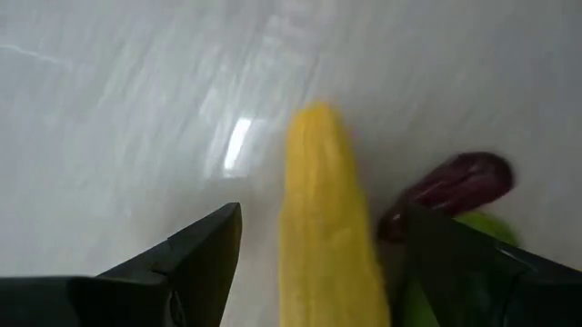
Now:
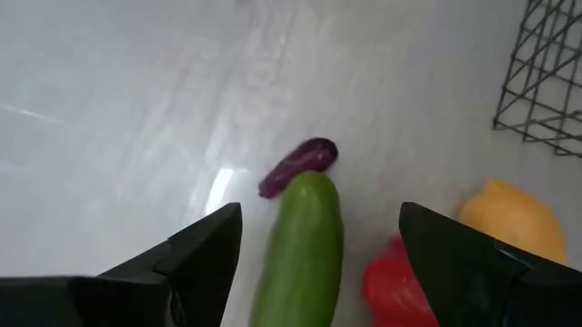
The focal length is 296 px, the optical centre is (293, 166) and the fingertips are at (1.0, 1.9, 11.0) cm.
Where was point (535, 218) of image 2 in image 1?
out of view
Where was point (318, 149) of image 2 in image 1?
[490, 173]
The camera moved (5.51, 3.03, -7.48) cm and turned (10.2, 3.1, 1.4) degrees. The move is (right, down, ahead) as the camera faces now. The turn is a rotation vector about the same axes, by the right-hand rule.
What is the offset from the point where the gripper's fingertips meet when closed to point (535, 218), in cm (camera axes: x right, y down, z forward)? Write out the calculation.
Same point in image 1: out of view, so can't triangulate
Estimated depth: about 16.3 cm
Right of the camera: about 13.5 cm
Down from the camera: about 2.9 cm
Offset = (right, down, depth) - fingertips = (13.5, 2.9, 16.3) - (1.0, 1.9, 11.0) = (12.5, 1.0, 5.3) cm
Between the fingers? no
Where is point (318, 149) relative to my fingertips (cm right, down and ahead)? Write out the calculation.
Same point in image 1: (490, 173)
Lens distortion: small
With the camera's turn undone = (490, 173) rotated by (-10.2, -3.1, -1.4) degrees = (472, 221)
Shift in x = 472 - 318 = 154 px
Pixels from centre = 472 - 293 = 179 px
Depth = (focal length * move right - pixels from centre * move ahead) / shift = (296 * 5.51 - 179 * (-7.48)) / 154 = (1630.96 - (-1338.92)) / 154 = 2969.88 / 154 = 19.3 cm
Right of the camera = (x - centre x) * depth / focal length = (318 - 293) * 19.3 / 296 = 1.6 cm
Down from the camera = (y - centre y) * depth / focal length = (149 - 166) * 19.3 / 296 = -1.1 cm
Offset = (right, down, depth) - fingertips = (1.6, -1.1, 19.3) - (1.0, 1.9, 11.0) = (0.6, -3.0, 8.3) cm
Between the fingers? no
